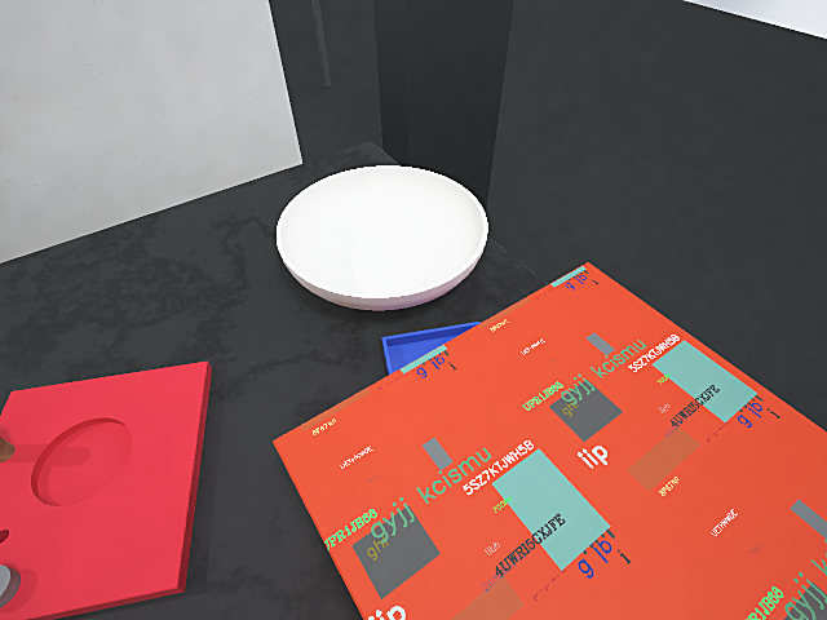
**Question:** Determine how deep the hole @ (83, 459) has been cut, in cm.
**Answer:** ~0.6 centimetres

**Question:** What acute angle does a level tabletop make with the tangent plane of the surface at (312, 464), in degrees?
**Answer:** ~0°

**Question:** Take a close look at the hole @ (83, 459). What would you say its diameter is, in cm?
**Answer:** ~5.0 centimetres

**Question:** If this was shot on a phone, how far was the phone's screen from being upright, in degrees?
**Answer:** ~48°

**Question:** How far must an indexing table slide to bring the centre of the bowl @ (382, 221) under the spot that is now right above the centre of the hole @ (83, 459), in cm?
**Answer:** ~22.7 centimetres

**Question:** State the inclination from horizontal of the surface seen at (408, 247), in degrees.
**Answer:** ~0°

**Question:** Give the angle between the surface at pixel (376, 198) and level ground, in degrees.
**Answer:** ~44°

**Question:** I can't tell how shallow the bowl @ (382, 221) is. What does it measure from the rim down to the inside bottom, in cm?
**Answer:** ~3.8 centimetres

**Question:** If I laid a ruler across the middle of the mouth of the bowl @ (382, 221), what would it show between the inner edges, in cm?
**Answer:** ~14.6 centimetres

